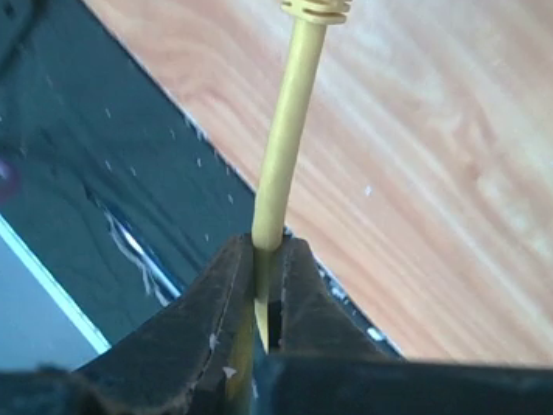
Please tell me the depth of the spot at <480, 86> as seen from the camera. Use centimetres.
23.2 cm
Please tell me the depth of the spot at <288, 305> as seen from the camera. Use centimetres.
10.2 cm
Please tell me the depth of the spot at <463, 72> as seen from the camera. Use centimetres.
23.3 cm
Please tell me the depth of the spot at <465, 406> as seen from the camera. Use centimetres.
3.3 cm
Please tell me the depth of the spot at <212, 24> as seen from the camera. Use centimetres.
26.8 cm
Please tell me the depth of the spot at <511, 0> as seen from the camera. Use centimetres.
22.0 cm
Say the depth of the spot at <493, 372>. Use centimetres.
3.4 cm
Between the spot at <463, 72> and the spot at <493, 372>, what's the distance? Use centimetres.
21.4 cm
